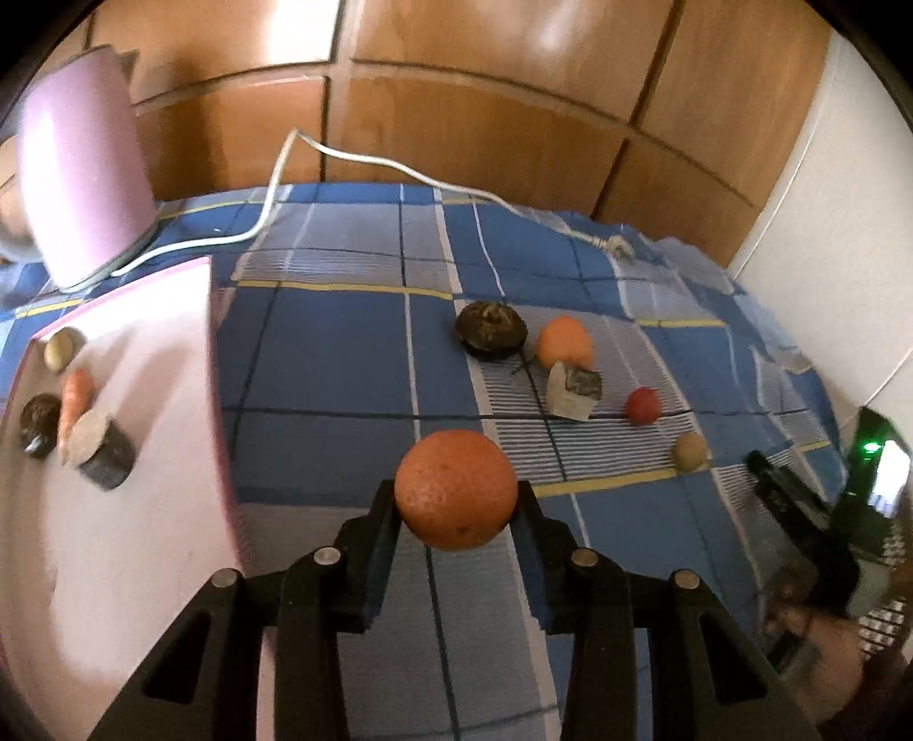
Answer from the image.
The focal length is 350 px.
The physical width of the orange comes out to 3.6 centimetres.
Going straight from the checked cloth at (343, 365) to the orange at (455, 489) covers 12.6 centimetres.
